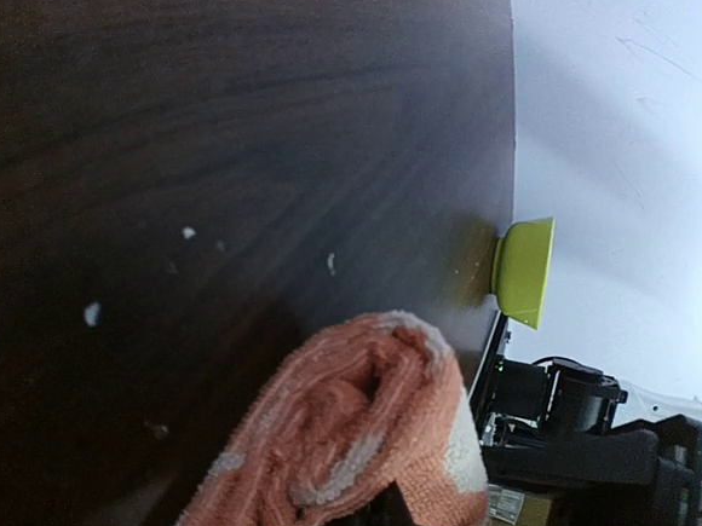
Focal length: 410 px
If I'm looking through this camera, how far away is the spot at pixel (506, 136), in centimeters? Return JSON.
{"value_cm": 35.5}

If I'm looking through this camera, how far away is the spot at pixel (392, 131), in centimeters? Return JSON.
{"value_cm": 13.1}

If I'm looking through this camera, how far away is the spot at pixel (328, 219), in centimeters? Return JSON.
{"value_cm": 10.4}

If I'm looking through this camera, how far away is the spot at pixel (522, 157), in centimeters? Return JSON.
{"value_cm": 46.9}

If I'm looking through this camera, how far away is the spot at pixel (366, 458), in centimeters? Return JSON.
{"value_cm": 7.6}

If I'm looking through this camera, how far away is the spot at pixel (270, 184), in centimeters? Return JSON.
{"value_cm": 8.2}

